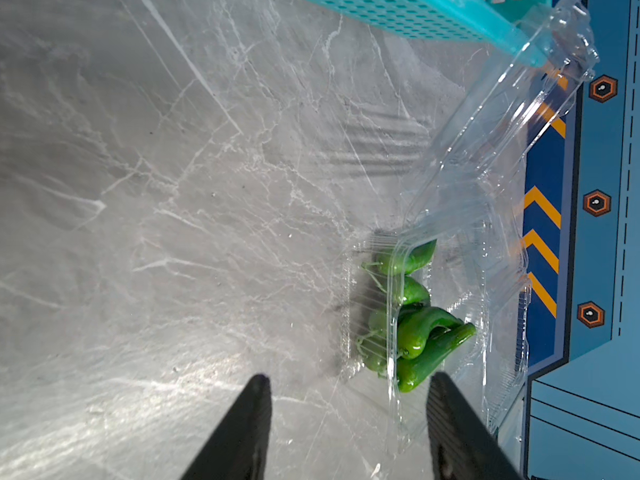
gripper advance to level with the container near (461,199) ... 0.31 m.
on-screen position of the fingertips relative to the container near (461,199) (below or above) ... Below.
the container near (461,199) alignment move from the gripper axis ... 0.13 m right / 0.11 m down.
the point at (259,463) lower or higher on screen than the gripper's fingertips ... Lower.
